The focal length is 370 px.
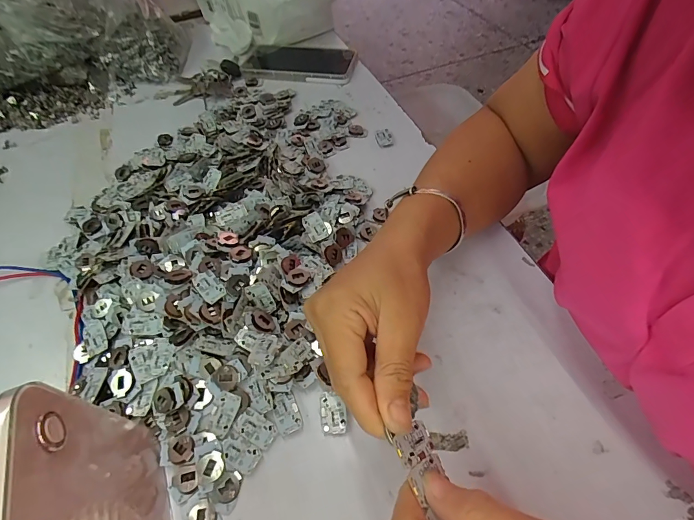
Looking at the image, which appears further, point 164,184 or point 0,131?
point 0,131

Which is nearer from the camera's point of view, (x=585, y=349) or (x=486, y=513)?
(x=486, y=513)

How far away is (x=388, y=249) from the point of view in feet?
0.79

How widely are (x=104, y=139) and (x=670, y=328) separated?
0.60 meters

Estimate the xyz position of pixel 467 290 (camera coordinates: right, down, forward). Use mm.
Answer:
(108, 27, 330)

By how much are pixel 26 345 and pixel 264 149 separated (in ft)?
0.95

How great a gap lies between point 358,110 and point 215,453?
412mm

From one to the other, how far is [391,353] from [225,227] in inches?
8.48

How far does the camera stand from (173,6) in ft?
2.43

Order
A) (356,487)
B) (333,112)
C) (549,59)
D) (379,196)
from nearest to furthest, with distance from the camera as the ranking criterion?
1. (356,487)
2. (549,59)
3. (379,196)
4. (333,112)

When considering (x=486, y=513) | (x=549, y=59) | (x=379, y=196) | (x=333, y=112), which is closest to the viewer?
(x=486, y=513)

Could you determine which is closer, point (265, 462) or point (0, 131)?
point (265, 462)

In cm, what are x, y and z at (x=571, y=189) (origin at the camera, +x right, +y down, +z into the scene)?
(16.3, -5.1, 26.8)

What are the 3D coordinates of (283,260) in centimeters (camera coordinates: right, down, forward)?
(-5.6, 0.0, 32.7)

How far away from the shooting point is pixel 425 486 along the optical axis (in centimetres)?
18.6

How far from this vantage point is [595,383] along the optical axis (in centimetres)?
27.7

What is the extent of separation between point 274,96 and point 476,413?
452mm

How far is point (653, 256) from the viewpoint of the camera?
0.615ft

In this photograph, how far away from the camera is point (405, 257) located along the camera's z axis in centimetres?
23.4

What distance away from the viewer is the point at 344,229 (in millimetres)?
351

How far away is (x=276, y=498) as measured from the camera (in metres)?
0.24

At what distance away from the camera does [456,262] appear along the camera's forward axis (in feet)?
1.13

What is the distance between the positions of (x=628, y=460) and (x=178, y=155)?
0.50m
